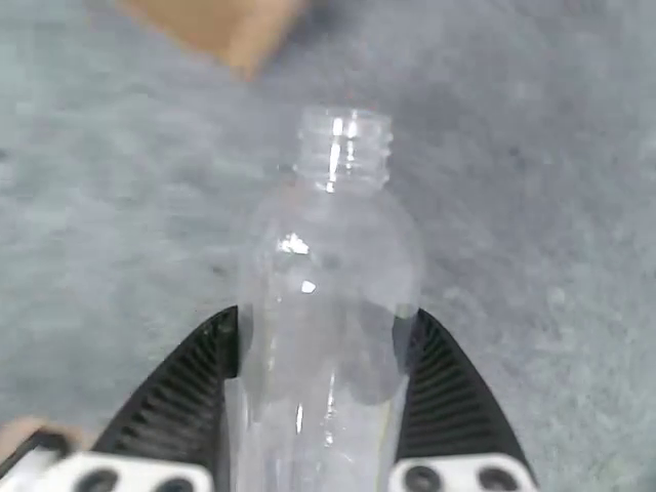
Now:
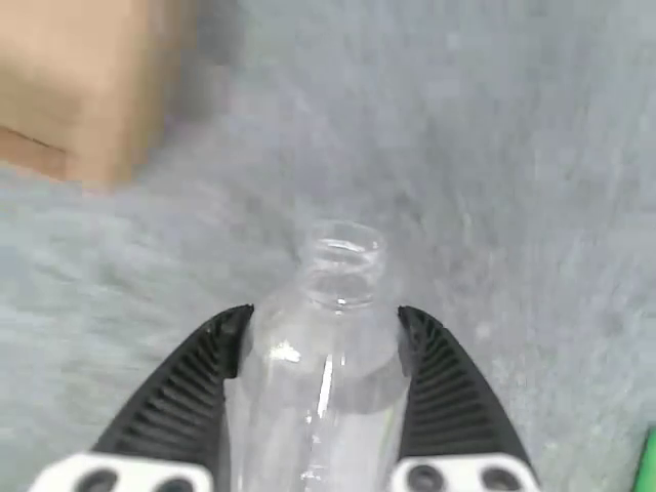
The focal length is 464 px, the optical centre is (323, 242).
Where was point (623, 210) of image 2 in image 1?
out of view
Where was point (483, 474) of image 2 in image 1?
on the gripper
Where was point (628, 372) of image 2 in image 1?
out of view
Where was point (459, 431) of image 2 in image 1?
on the gripper
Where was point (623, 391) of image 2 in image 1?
out of view
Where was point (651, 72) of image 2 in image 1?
out of view
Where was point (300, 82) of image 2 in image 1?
out of view
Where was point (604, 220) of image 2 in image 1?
out of view
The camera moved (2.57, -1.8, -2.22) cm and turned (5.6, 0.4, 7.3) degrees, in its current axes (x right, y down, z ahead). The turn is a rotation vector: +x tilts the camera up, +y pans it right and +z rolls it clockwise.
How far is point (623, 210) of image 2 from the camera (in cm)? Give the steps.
Match in image 1: out of view, so can't triangulate
Estimated depth ≈ 23.5 cm
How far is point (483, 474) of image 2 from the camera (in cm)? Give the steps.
Match in image 1: it moves with the camera, so can't triangulate
Estimated depth ≈ 7.5 cm
